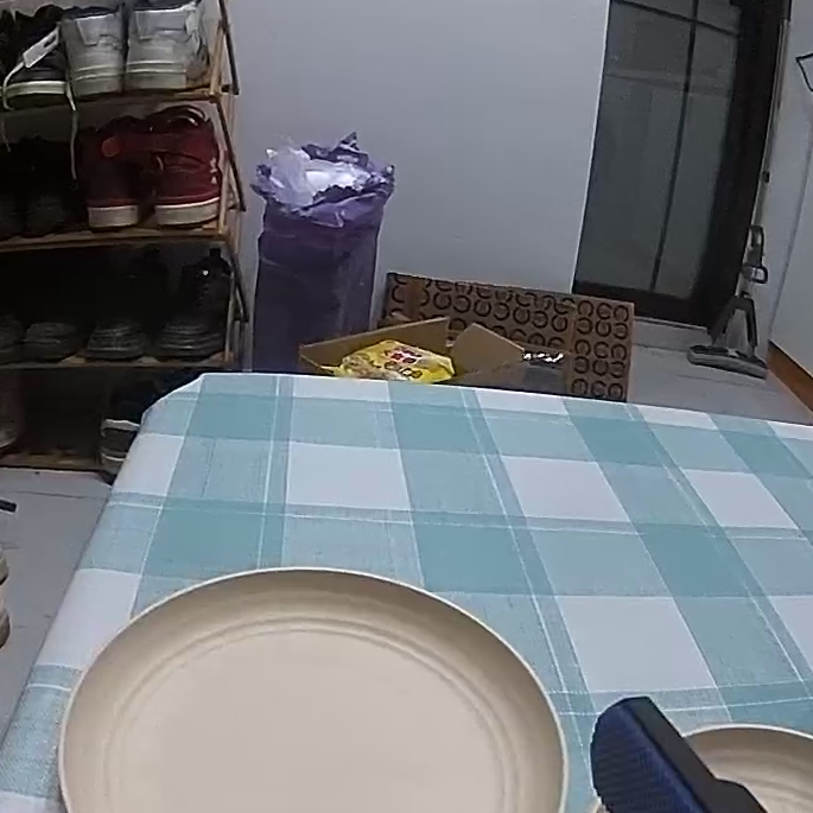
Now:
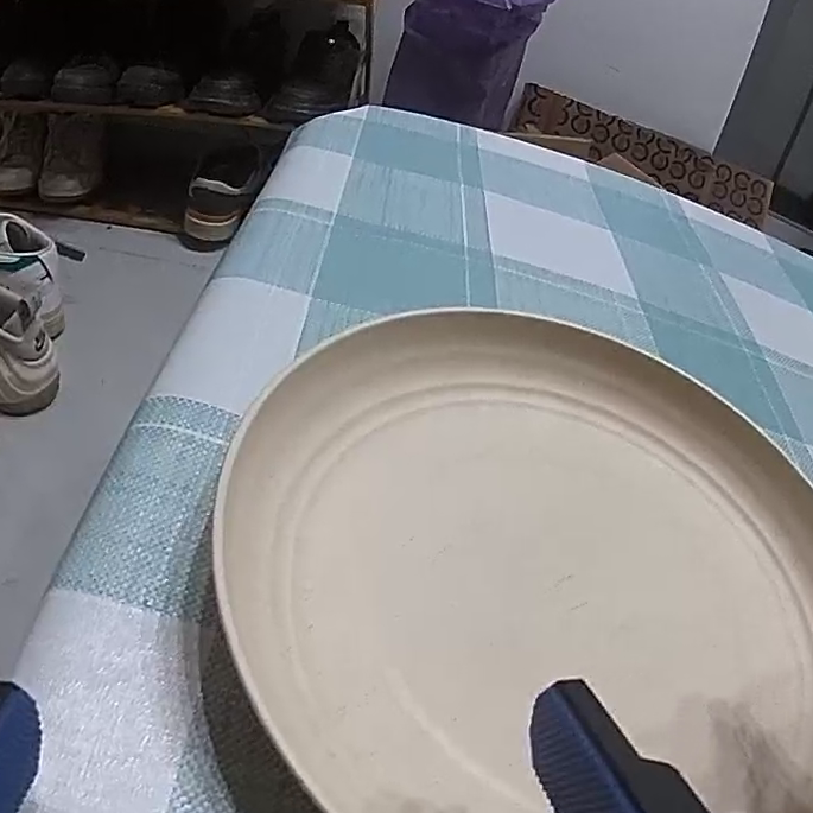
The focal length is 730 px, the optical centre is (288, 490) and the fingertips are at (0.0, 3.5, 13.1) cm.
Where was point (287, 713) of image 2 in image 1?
out of view
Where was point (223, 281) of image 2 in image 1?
[81, 572]
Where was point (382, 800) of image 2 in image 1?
out of view
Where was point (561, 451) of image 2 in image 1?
[319, 660]
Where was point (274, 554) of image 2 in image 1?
[105, 763]
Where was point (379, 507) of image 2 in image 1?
[175, 721]
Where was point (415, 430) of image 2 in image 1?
[207, 663]
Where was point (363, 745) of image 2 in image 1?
out of view
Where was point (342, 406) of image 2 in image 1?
[151, 657]
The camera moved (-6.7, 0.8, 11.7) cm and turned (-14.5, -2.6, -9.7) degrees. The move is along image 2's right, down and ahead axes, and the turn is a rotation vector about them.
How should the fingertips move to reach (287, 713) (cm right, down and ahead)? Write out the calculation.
Match in image 1: out of view, so can't triangulate
Estimated depth ~ 13.6 cm
Right of the camera = (x - centre x) * depth / focal length = (287 - 288) * 13.6 / 730 = 0.0 cm
Down from the camera = (y - centre y) * depth / focal length = (713 - 490) * 13.6 / 730 = 4.2 cm
From the fingertips = (right, down, depth) - fingertips = (0.0, 4.2, 13.6) - (0.0, 3.5, 13.1) = (0.0, 0.7, 0.5) cm
Between the fingers? yes
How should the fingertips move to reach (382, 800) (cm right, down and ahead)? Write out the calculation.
Match in image 1: out of view, so can't triangulate
Estimated depth ~ 13.5 cm
Right of the camera ~ 1.9 cm
Down from the camera ~ 6.2 cm
From the fingertips = (right, down, depth) - fingertips = (1.9, 6.2, 13.5) - (0.0, 3.5, 13.1) = (1.9, 2.7, 0.4) cm
Between the fingers? no
